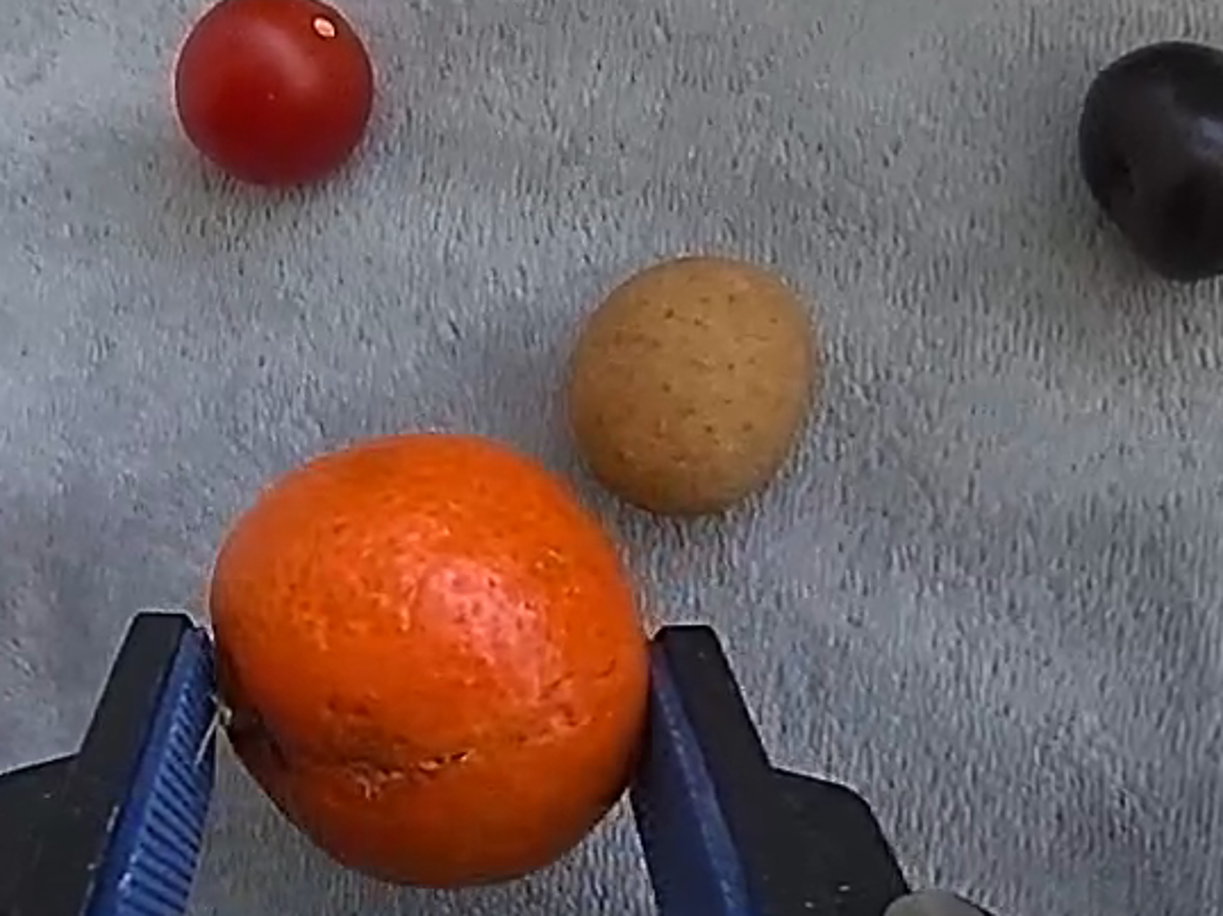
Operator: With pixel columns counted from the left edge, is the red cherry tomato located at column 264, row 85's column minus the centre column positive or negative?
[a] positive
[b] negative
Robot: [b] negative
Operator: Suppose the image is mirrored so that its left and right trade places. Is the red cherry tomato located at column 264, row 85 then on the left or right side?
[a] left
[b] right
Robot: [b] right
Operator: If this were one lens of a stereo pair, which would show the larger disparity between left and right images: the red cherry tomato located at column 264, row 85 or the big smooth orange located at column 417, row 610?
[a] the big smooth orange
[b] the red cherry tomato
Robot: [a] the big smooth orange
